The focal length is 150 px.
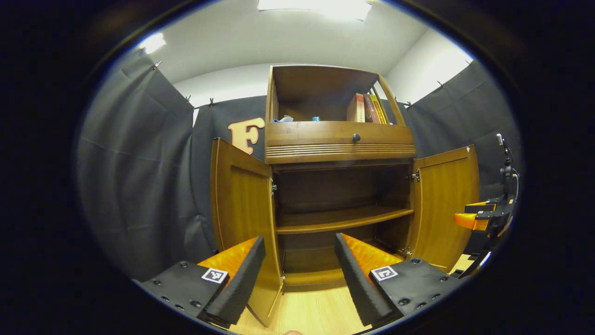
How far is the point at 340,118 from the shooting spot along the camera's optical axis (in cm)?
86.9

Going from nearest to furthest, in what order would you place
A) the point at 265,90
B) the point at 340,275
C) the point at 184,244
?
the point at 340,275, the point at 184,244, the point at 265,90

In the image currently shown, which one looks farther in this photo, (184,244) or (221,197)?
(184,244)

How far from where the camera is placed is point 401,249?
1.496ft

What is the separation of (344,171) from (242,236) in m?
0.681

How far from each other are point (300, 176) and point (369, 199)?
1.397ft

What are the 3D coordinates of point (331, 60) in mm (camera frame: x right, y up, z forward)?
(453, 1593, 1390)

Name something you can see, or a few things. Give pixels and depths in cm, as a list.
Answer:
- black knob [356, 137]: 43.0 cm
- wooden shoe cabinet [340, 149]: 43.9 cm

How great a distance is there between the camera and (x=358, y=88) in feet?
2.467

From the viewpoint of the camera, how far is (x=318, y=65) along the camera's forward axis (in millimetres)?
602

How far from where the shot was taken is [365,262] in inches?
3.06

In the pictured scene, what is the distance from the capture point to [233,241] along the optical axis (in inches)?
7.09

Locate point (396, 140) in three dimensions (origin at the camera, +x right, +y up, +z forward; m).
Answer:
(0.368, 0.121, 0.445)

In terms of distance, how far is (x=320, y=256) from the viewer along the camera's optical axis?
630 mm

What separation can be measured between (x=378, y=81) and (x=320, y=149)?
26.81 inches

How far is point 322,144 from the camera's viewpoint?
44.1 centimetres

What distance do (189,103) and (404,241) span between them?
5.808 feet

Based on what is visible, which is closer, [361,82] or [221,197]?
[221,197]
